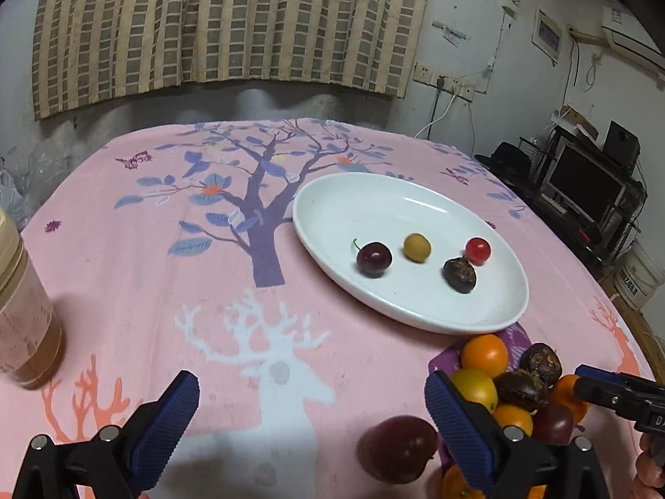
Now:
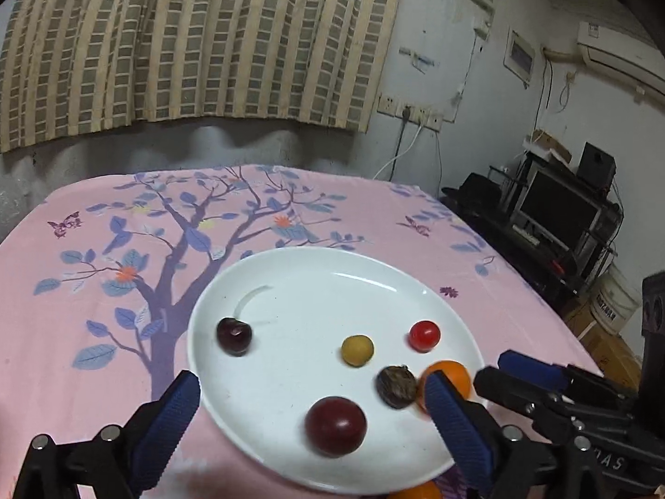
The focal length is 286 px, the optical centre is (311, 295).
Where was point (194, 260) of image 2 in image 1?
[273, 182]
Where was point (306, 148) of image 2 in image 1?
[347, 111]
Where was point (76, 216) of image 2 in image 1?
[146, 153]
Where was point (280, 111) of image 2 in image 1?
[322, 76]
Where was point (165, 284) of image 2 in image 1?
[253, 196]
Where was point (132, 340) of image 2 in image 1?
[228, 233]
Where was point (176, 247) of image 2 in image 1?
[254, 173]
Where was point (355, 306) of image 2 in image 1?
[415, 220]
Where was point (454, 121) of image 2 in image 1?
[485, 93]
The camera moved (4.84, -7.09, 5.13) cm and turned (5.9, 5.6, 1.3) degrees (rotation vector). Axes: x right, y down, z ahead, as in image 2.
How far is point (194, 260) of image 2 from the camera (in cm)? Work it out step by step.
Same point in image 1: (273, 182)
Lens distortion: too large to triangulate
Depth ≈ 30.9 cm
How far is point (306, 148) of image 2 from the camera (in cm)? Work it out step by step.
Same point in image 1: (347, 111)
Lens distortion: too large to triangulate
Depth ≈ 97.6 cm
